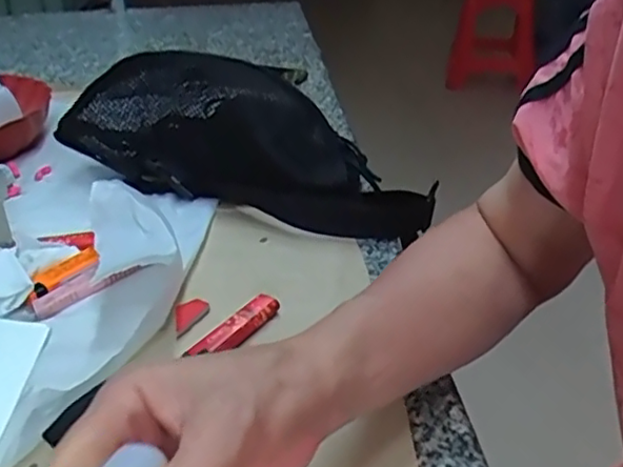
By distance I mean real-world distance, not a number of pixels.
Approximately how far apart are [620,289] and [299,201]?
311 millimetres

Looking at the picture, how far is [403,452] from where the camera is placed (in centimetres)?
33.3

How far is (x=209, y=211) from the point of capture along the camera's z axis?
0.557m

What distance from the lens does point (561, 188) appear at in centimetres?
31.7

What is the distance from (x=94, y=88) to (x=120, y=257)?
0.255 m

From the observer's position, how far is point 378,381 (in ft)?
0.963

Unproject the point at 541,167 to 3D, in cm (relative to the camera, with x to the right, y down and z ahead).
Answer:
(11.5, -3.3, 32.4)

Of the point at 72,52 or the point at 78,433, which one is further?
the point at 72,52

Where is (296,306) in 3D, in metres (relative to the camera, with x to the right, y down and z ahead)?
(-0.010, 0.050, 0.440)

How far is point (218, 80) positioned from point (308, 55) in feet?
1.439

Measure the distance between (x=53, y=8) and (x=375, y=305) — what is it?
114.4cm

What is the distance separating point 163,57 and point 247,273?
251 millimetres

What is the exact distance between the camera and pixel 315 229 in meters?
0.536

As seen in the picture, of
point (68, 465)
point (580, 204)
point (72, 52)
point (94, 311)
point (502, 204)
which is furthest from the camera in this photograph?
point (72, 52)

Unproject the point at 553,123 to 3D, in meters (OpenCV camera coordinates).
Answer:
(0.121, -0.055, 0.323)

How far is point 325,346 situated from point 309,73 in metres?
0.702

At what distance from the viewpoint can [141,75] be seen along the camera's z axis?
58.6cm

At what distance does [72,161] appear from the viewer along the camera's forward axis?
654mm

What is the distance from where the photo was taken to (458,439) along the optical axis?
0.341 metres

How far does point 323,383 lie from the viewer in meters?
0.254

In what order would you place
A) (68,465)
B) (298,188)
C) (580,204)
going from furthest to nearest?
(298,188), (580,204), (68,465)

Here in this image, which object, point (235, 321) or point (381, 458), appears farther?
point (235, 321)

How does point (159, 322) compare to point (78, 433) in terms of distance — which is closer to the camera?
point (78, 433)
